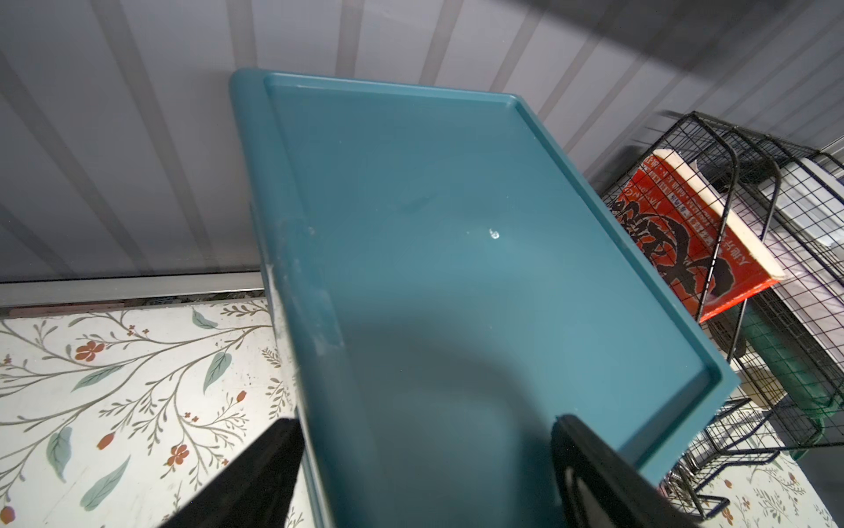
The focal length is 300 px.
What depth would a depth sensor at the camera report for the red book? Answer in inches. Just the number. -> 11.4
